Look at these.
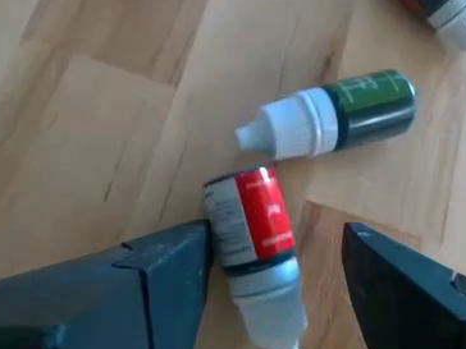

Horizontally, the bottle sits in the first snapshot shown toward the right.
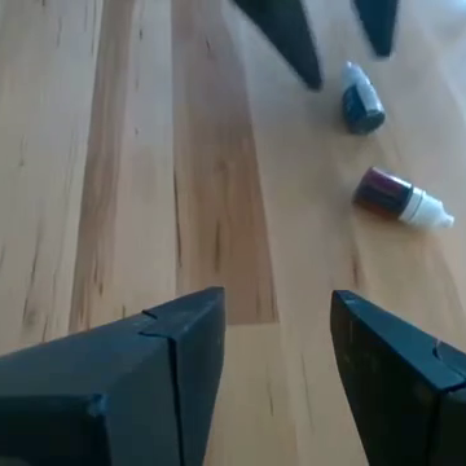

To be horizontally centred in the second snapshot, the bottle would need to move left.
